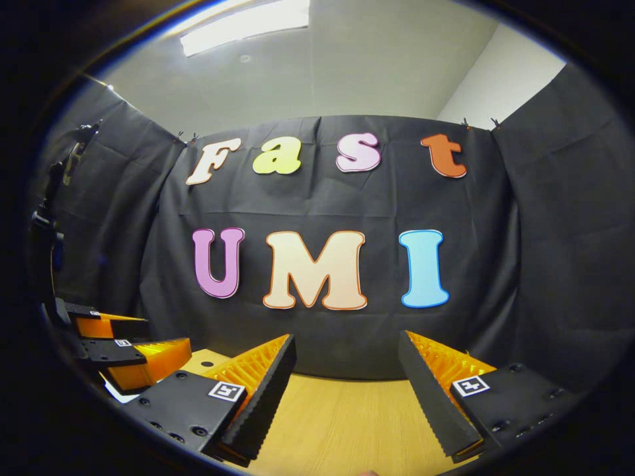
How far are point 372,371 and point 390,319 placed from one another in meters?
0.249

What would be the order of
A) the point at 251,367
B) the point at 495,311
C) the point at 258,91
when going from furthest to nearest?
the point at 258,91 → the point at 495,311 → the point at 251,367

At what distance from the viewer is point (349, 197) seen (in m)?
0.809

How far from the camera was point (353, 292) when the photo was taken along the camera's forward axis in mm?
704

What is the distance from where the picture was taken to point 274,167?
35.18 inches

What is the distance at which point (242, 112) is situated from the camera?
2.074 meters

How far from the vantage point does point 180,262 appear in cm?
81.8

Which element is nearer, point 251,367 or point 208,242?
point 251,367

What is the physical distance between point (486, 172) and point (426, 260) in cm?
58.9

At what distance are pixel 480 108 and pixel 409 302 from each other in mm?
1743

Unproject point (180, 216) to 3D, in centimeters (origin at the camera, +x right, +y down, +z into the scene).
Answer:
(-67.6, -12.2, 88.4)

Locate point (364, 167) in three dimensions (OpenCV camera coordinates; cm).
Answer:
(19.3, -34.1, 83.8)

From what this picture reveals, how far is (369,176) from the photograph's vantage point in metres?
0.825

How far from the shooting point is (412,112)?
1868 mm

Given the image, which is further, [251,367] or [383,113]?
[383,113]

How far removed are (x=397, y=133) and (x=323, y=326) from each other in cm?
101.9

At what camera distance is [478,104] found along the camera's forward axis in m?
0.995
